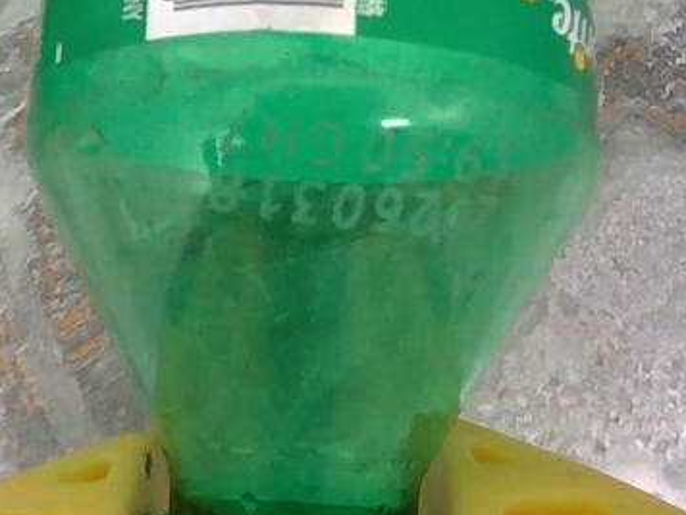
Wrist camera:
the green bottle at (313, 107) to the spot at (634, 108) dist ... 3.9in.
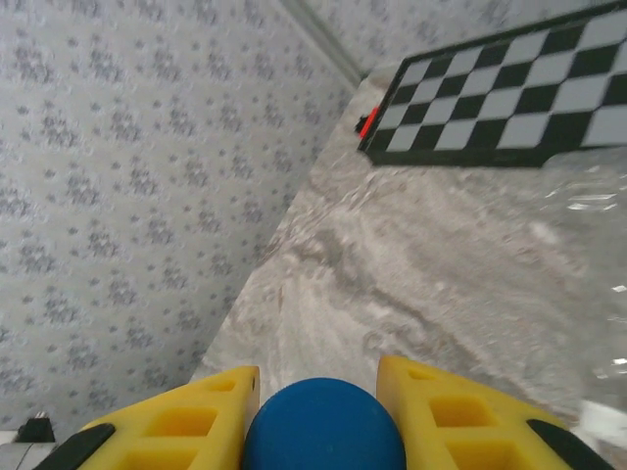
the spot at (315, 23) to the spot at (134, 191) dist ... 17.5in.
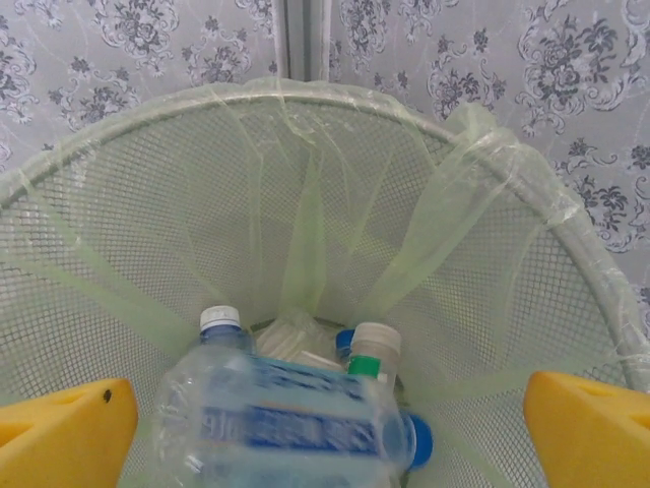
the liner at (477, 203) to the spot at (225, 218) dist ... 6.1in.
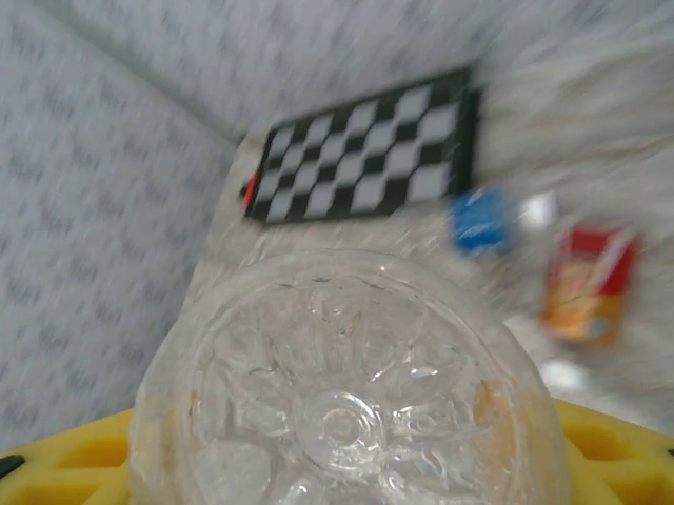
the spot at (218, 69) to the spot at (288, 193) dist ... 10.3in.
